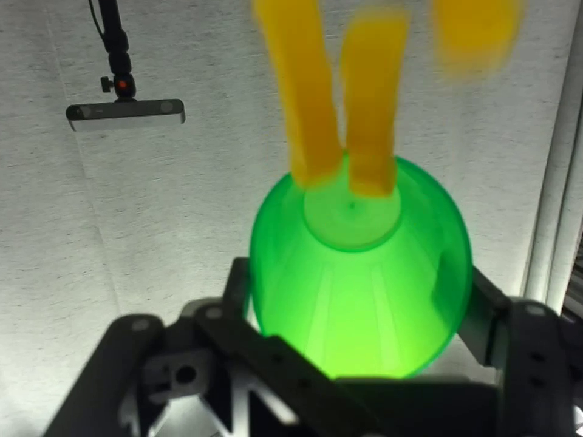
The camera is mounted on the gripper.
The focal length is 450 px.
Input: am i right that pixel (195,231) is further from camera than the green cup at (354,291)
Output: yes
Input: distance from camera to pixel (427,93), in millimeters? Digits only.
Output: 1070
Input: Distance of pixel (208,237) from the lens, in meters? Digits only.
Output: 1.065
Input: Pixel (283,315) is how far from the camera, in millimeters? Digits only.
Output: 149
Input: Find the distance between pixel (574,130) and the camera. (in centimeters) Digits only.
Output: 112.6
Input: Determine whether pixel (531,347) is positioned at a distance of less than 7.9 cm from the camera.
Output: no
